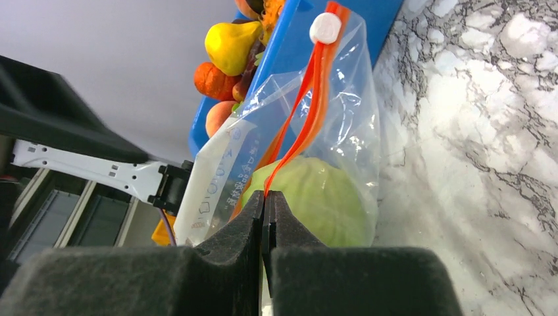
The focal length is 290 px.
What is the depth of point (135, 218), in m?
2.261
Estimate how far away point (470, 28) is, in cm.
22.7
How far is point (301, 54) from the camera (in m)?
0.259
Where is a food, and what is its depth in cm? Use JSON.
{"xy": [231, 37], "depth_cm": 38.0}
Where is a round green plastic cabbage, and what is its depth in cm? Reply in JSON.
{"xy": [316, 187], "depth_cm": 18.9}
